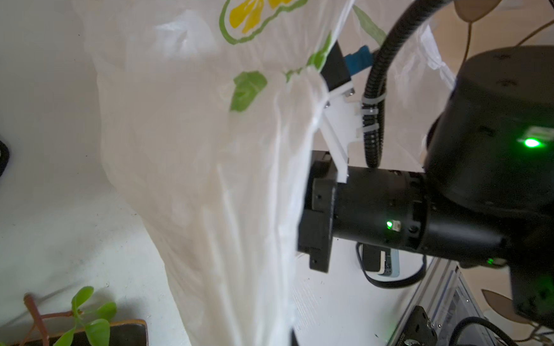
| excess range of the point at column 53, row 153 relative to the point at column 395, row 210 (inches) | 3.0 |
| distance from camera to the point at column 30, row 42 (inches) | 9.2 |
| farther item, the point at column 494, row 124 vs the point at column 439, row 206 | point at column 439, row 206 |
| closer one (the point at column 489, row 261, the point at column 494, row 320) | point at column 489, row 261 |
